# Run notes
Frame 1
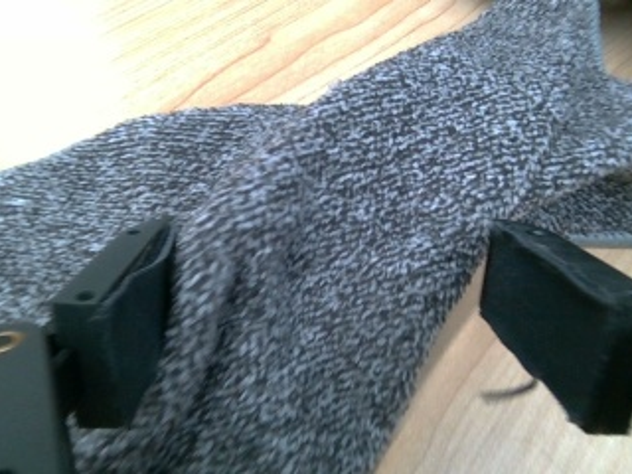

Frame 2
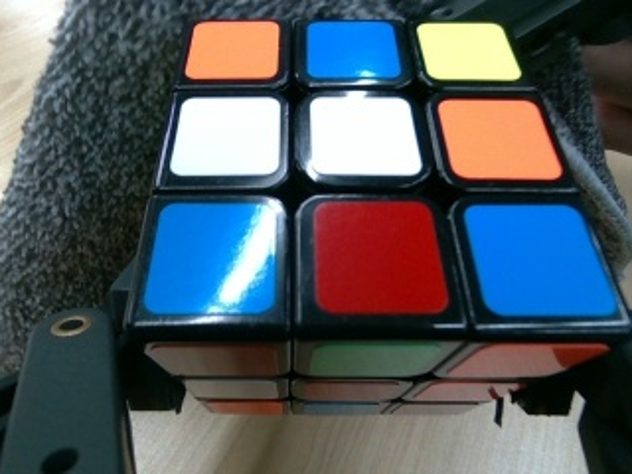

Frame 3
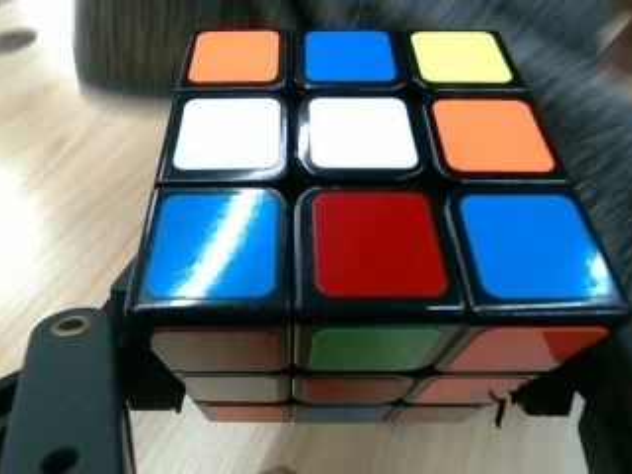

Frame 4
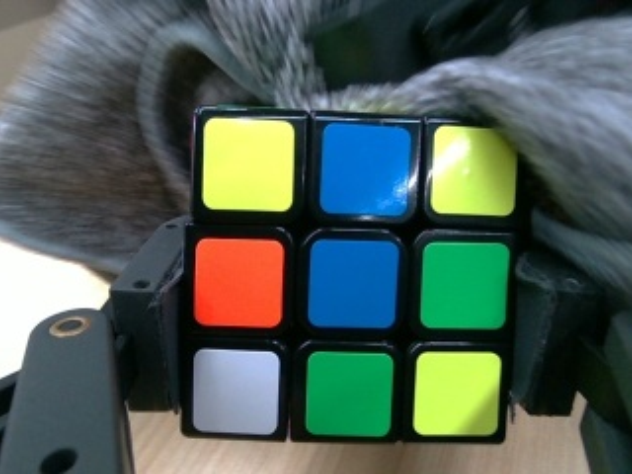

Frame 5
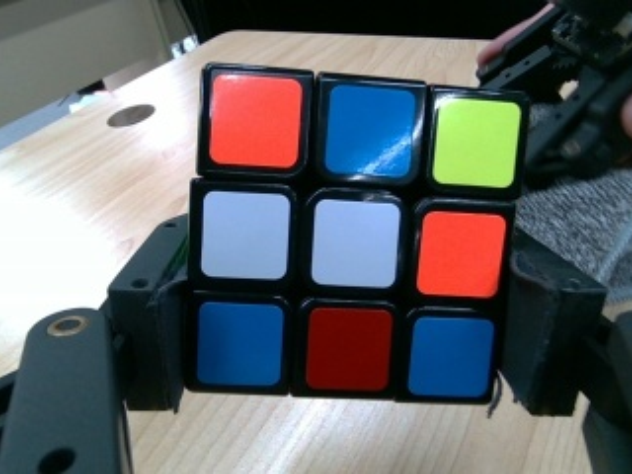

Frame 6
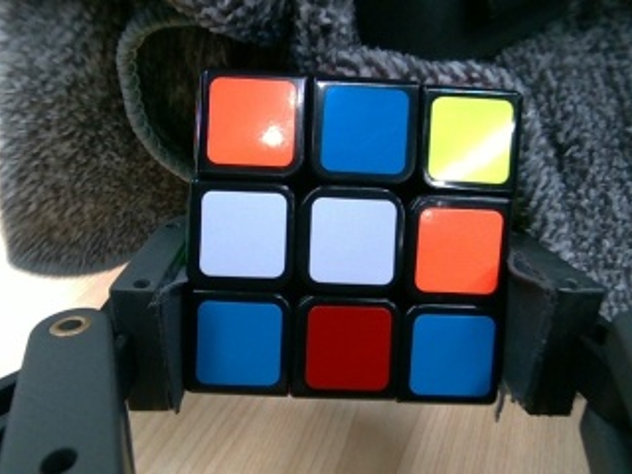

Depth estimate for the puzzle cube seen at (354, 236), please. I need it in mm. 82
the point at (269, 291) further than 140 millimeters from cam Nope.
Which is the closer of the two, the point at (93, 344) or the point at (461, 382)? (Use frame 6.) point at (93, 344)
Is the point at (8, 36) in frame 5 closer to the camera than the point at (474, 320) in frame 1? Nope.
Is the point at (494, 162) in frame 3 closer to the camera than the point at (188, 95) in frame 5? Yep.
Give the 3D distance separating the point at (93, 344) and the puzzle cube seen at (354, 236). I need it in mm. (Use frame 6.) 49
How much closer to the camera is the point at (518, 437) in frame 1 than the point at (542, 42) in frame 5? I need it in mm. 110
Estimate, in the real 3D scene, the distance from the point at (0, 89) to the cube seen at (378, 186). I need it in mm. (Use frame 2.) 261
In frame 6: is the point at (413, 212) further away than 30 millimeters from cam Yep.
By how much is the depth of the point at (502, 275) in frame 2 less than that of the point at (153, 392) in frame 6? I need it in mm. 26
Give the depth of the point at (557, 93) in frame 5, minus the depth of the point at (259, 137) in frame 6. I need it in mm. 154
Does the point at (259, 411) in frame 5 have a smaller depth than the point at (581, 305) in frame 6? Nope.
